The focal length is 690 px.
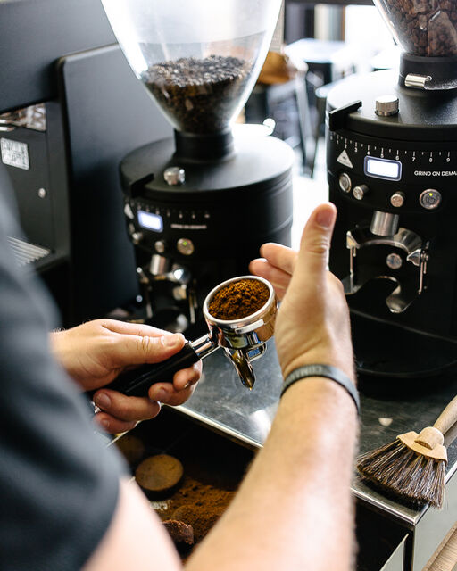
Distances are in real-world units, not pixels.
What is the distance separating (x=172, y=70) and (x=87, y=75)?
0.69ft

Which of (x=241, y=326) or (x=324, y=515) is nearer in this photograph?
(x=324, y=515)

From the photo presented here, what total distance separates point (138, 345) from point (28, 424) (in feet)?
1.62

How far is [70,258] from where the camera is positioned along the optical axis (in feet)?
4.50

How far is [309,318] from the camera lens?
0.74 meters

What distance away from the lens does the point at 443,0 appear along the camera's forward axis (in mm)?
945

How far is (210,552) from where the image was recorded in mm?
555

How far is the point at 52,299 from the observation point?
1382 millimetres

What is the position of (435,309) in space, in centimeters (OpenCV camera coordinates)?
(33, 4, 110)

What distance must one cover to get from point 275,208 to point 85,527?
80 cm

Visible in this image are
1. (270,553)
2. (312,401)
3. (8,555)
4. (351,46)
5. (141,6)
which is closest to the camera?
(8,555)

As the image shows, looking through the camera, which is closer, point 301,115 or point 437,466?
point 437,466

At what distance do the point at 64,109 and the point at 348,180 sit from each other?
21.9 inches

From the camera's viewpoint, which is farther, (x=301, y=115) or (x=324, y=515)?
(x=301, y=115)

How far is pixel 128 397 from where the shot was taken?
3.02 ft

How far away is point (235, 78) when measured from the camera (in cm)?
117

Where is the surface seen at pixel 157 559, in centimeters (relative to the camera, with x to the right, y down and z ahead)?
(-5, 19, 49)

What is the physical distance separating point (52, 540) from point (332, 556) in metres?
0.24

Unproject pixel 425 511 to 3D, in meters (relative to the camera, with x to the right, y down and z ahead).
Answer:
(0.26, 0.30, 0.90)

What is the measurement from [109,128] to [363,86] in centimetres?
52

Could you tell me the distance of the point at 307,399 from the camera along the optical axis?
667 mm

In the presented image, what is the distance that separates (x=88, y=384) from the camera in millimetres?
950

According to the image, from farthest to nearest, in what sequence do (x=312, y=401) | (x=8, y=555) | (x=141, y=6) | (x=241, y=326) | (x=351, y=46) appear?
(x=351, y=46), (x=141, y=6), (x=241, y=326), (x=312, y=401), (x=8, y=555)
